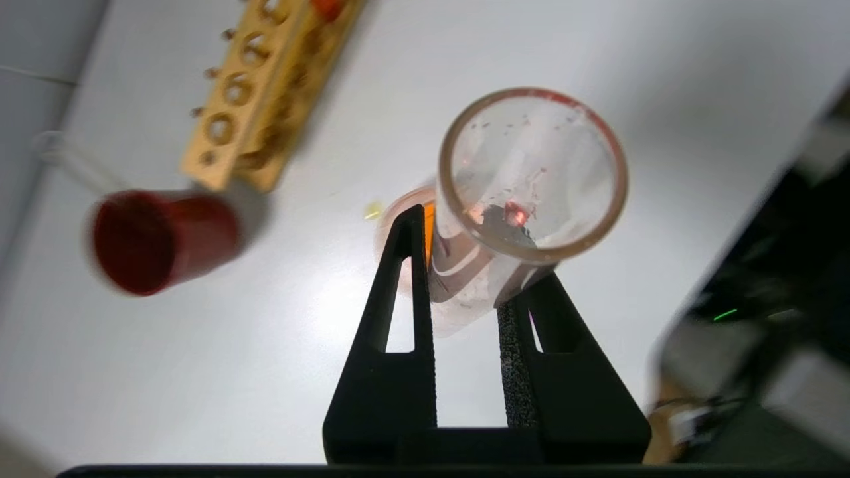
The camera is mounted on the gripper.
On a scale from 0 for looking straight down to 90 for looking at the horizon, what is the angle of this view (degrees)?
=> Roughly 11 degrees.
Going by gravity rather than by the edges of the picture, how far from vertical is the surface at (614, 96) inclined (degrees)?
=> Roughly 90 degrees.
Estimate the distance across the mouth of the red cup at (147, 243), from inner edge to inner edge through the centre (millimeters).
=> Roughly 74 millimetres.
